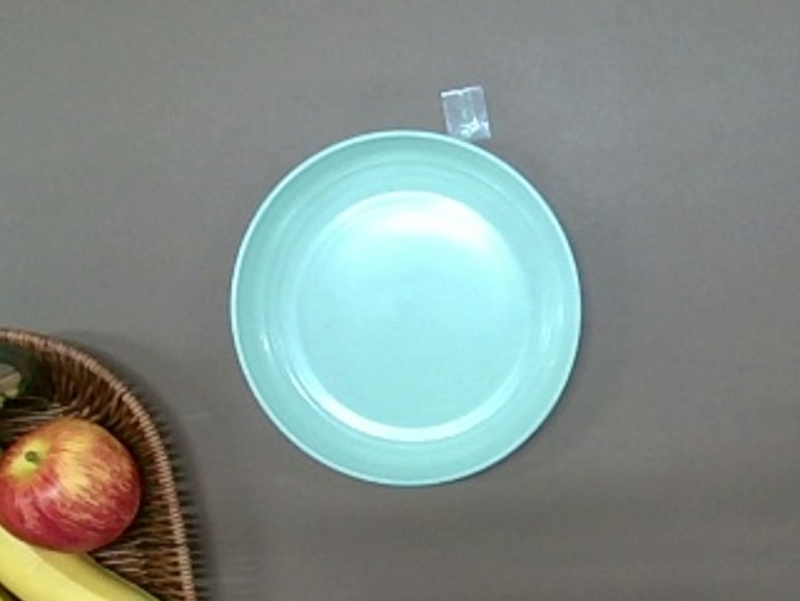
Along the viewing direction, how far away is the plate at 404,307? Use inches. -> 21.9 inches
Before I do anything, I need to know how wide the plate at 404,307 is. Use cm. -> 19.5 centimeters
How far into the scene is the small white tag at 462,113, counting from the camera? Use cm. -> 54.2 centimeters
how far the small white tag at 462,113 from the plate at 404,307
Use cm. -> 11.4 centimeters
